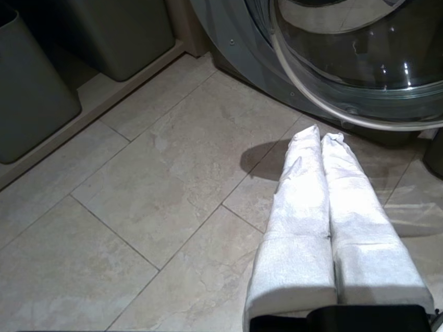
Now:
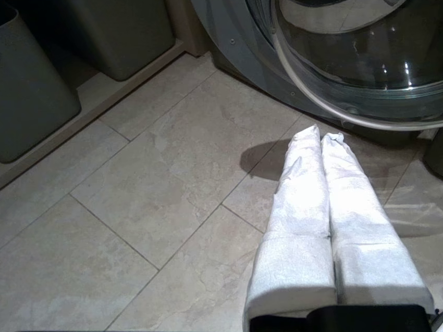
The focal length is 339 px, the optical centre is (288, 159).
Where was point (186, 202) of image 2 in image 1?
[187, 203]
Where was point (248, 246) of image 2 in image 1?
[249, 247]
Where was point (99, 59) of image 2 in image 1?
[99, 59]
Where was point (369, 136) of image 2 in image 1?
[369, 136]
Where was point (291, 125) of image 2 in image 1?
[291, 125]
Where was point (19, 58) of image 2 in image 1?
[19, 58]
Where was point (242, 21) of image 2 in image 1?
[241, 22]
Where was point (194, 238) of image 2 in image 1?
[195, 238]
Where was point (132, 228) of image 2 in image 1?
[133, 229]
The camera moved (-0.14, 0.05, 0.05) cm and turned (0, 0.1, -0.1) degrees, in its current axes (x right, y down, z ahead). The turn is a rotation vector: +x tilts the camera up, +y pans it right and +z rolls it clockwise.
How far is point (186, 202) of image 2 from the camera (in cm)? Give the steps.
Same point in image 1: (187, 203)
Lens distortion: small
Without the rotation = (187, 203) rotated by (0, -0.1, 0.1) degrees = (186, 203)
Disparity in y = 203 - 202 = 1 px, too small to triangulate
Estimated depth ~ 86.3 cm
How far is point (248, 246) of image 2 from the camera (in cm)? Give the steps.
Same point in image 1: (249, 247)
Lens distortion: small
Without the rotation = (249, 247) rotated by (0, -0.1, 0.1) degrees = (248, 247)
Disparity in y = 247 - 246 = 1 px, too small to triangulate
Estimated depth ~ 79.6 cm
